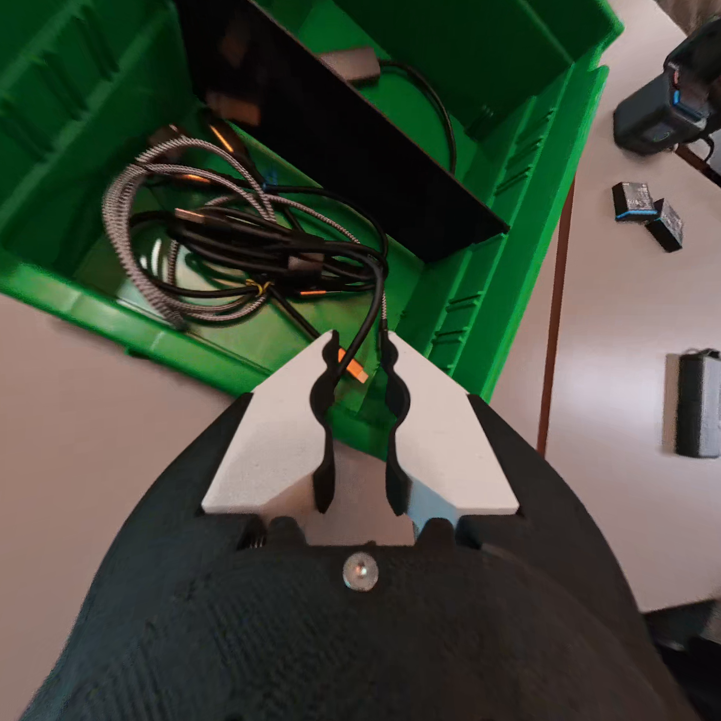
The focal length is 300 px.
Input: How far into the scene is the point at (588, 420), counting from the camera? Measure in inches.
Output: approximately 13 in
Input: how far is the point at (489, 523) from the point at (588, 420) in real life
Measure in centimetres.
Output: approximately 34 cm
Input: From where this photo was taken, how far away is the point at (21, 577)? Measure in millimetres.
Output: approximately 155 mm
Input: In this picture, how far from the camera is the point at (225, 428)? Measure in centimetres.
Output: approximately 8 cm
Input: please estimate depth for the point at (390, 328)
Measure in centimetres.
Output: approximately 23 cm
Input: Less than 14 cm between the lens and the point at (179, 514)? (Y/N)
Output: Y
